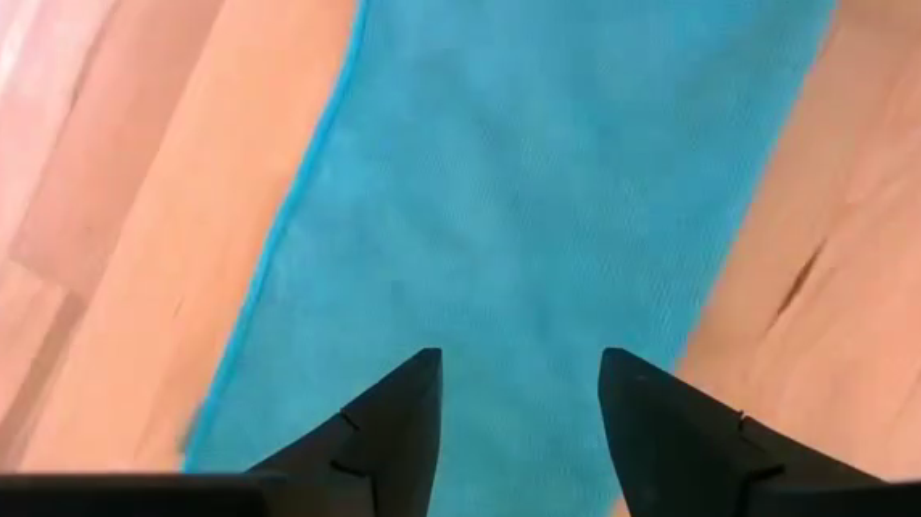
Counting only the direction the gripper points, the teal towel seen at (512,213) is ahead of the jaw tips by 8 centimetres.
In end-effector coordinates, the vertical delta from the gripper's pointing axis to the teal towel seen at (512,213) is 2 centimetres up.
